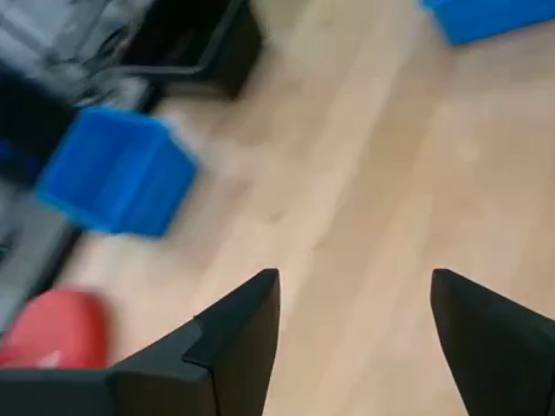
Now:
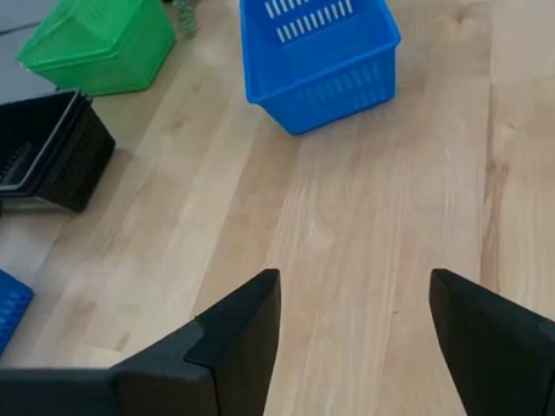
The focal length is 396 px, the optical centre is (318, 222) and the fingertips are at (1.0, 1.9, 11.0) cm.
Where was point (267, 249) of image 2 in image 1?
[413, 156]
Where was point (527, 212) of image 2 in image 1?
out of view
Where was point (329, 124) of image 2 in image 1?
[494, 36]
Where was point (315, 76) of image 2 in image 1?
out of view
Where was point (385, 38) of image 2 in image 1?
out of view
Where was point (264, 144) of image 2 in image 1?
[421, 51]
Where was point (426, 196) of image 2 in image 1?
out of view
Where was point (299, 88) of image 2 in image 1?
out of view
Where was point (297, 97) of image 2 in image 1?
[468, 4]
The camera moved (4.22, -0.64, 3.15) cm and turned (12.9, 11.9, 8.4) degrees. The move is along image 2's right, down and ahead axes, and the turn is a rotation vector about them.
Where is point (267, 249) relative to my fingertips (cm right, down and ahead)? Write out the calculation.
In image 1: (413, 156)
Lens distortion: small
Corrected for the turn = (413, 156) rotated by (-12.9, -11.9, -8.4) degrees = (324, 240)
Shift in x = 324 - 267 = 57 px
Pixels from centre = 324 - 318 = 6 px
Depth = (focal length · move right - pixels from centre · move ahead) / shift = (396 · 4.22 - 6 · 3.15) / 57 = (1671.12 - 18.9) / 57 = 1652.22 / 57 = 29.0 cm
Right of the camera = (x - centre x) · depth / focal length = (267 - 318) · 29.0 / 396 = -3.7 cm
Down from the camera = (y - centre y) · depth / focal length = (249 - 222) · 29.0 / 396 = 2.0 cm
Offset = (right, down, depth) - fingertips = (-3.7, 2.0, 29.0) - (1.0, 1.9, 11.0) = (-4.7, 0.1, 18.0) cm
Would closing now pinch that exact spot? no
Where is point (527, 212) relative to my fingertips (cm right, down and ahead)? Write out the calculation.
In image 1: out of view, so can't triangulate
Estimated depth ≈ 23.0 cm
Right of the camera ≈ 12.3 cm
Down from the camera ≈ -0.6 cm
Offset = (right, down, depth) - fingertips = (12.3, -0.6, 23.0) - (1.0, 1.9, 11.0) = (11.3, -2.5, 12.0) cm
Would closing now pinch that exact spot? no
